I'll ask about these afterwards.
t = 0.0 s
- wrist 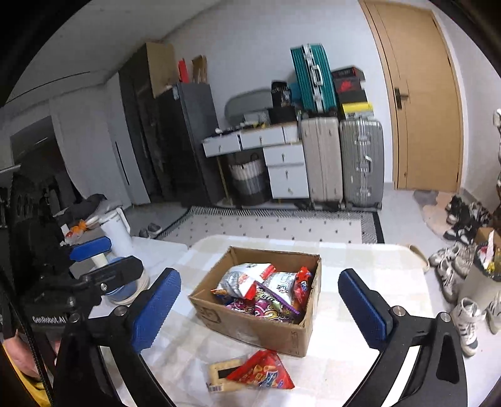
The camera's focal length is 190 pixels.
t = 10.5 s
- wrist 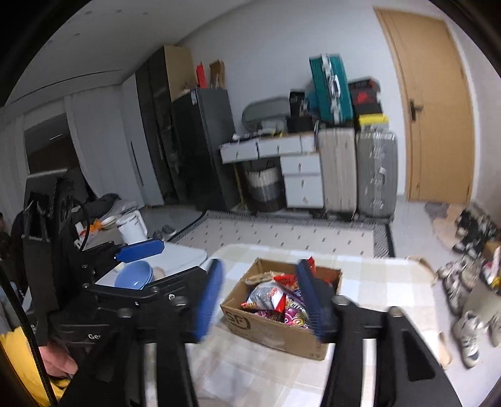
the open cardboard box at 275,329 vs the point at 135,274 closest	The open cardboard box at 275,329
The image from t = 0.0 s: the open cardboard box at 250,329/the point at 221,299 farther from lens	The point at 221,299
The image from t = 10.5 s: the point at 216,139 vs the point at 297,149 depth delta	46.6 centimetres
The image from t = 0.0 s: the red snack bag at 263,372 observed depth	21.2 centimetres
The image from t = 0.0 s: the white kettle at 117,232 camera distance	88.7 centimetres
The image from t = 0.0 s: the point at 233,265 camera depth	43.8 centimetres
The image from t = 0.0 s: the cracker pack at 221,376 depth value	24.8 centimetres
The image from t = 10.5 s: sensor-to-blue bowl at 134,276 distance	62.2 centimetres
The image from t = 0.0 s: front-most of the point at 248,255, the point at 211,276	The point at 211,276
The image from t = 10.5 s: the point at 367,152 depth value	135.0 centimetres
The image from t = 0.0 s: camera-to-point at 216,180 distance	231.9 centimetres
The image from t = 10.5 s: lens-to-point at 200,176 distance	234.8 centimetres
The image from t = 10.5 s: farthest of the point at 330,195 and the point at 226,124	The point at 226,124
